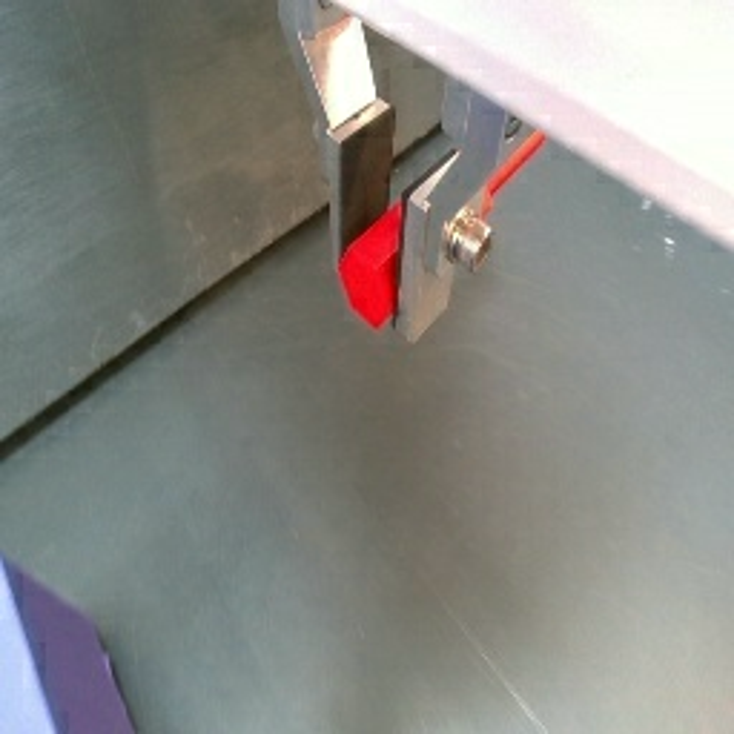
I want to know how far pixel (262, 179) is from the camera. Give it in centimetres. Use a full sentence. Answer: Pixel (262, 179) sits 22.7 cm from the camera.
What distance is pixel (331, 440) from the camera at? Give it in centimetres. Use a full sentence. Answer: Relative to the camera, pixel (331, 440) sits at a depth of 18.7 cm.
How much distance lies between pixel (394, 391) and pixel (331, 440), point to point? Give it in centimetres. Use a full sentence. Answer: The distance of pixel (394, 391) from pixel (331, 440) is about 3.3 cm.
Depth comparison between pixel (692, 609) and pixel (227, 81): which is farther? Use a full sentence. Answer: Of the pair pixel (692, 609) and pixel (227, 81), the one farther out is pixel (227, 81).
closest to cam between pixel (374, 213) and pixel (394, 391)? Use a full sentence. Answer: Of pixel (394, 391) and pixel (374, 213), the one nearer the lens is pixel (374, 213).
